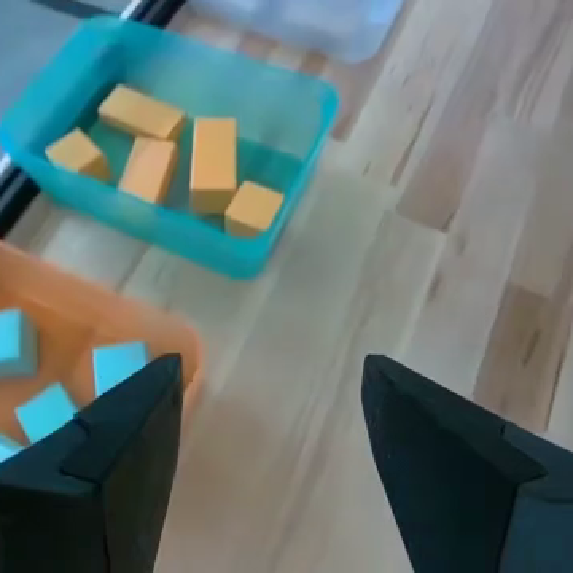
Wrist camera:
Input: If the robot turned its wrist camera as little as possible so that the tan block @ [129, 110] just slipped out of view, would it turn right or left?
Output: Right
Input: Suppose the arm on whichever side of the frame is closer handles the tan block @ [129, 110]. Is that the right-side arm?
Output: No
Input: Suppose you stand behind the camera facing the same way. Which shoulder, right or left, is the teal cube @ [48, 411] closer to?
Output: Left
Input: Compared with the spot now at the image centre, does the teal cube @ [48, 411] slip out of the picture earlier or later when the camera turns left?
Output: Later
